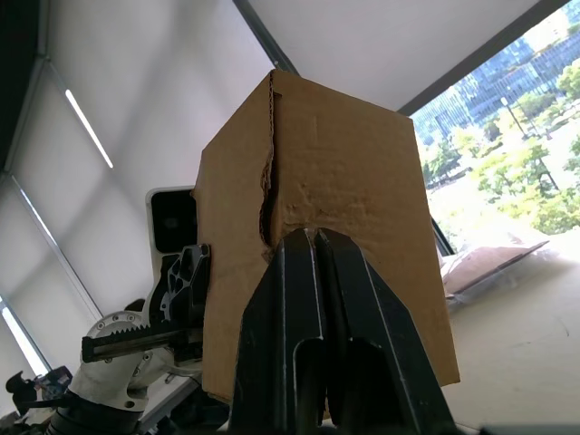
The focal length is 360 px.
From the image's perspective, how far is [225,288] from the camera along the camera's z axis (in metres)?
0.131

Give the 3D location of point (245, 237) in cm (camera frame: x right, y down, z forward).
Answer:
(-1.5, 0.7, 11.8)

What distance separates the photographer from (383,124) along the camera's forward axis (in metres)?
0.136

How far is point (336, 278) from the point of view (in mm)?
72

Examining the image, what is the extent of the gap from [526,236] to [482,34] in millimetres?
459

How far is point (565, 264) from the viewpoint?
0.467 m

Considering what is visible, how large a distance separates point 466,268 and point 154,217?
1.554ft

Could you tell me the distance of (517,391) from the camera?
1.090 ft

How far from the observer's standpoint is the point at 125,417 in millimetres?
260

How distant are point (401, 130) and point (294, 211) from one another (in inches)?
2.53

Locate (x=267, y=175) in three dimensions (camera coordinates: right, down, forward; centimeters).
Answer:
(-0.7, -1.3, 10.8)

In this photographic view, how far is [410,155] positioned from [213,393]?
11.9 cm

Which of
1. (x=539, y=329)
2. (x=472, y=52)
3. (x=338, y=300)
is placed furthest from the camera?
(x=472, y=52)

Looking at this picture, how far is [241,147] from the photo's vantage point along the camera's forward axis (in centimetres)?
12.6

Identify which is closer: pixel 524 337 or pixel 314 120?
pixel 314 120

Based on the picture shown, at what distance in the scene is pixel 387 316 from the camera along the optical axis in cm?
6.5

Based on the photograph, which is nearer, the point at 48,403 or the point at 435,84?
the point at 48,403

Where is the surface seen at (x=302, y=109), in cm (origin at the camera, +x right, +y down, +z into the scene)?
(0.4, -3.6, 11.6)

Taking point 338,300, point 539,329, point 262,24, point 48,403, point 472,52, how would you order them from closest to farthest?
point 338,300
point 48,403
point 539,329
point 472,52
point 262,24

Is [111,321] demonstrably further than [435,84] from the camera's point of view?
No

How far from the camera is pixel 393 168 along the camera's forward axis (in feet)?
0.430

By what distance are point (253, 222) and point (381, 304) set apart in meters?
0.056
